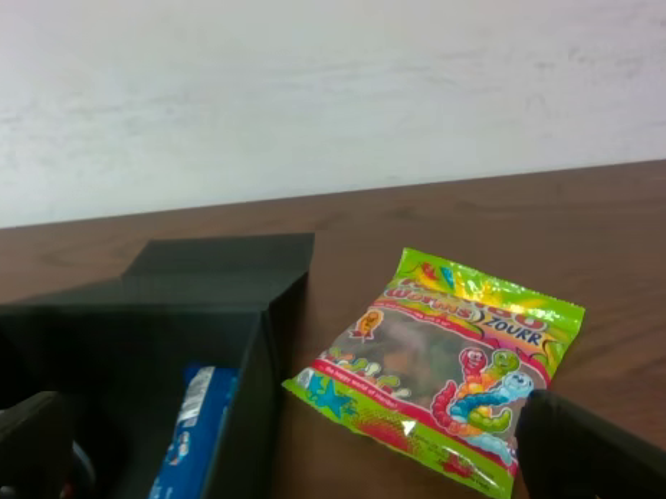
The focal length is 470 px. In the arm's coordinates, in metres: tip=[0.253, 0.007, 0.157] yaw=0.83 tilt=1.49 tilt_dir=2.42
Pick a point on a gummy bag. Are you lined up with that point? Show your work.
Gummy bag: at (425, 378)
Going straight down, the gripper lands: below the image
Gap right in the image ≈ 0.062 m
Gap up in the image ≈ 0.149 m
Image right, in the arm's axes = (cos(yaw), sin(yaw)) = (cos(0.83), sin(0.83)) = (0.675, 0.738)
Image up, in the arm's axes = (-sin(yaw), cos(yaw)) = (-0.738, 0.675)
Move = gap right · image right + gap up · image up = 0.062 · (0.675, 0.738) + 0.149 · (-0.738, 0.675) = (-0.068, 0.146) m
Target = tip + move = (0.253, 0.007) + (-0.068, 0.146) = (0.185, 0.153) m
Length of the move = √((-0.068)² + 0.146²) = 0.161 m
Lined up (within 0.02 m)? 0.161 ≥ 0.02, so no
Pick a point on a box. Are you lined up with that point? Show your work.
Box: at (98, 342)
Going straight down, the gripper lands: below the image
Gap right in the image ≈ -0.149 m
Gap up in the image ≈ 0.181 m
Image right, in the arm's axes = (cos(yaw), sin(yaw)) = (cos(0.83), sin(0.83)) = (0.675, 0.738)
Image up, in the arm's axes = (-sin(yaw), cos(yaw)) = (-0.738, 0.675)
Move = gap right · image right + gap up · image up = -0.149 · (0.675, 0.738) + 0.181 · (-0.738, 0.675) = (-0.234, 0.012) m
Target = tip + move = (0.253, 0.007) + (-0.234, 0.012) = (0.019, 0.019) m
Length of the move = √((-0.234)² + 0.012²) = 0.234 m
Lined up (within 0.02 m)? 0.234 ≥ 0.02, so no
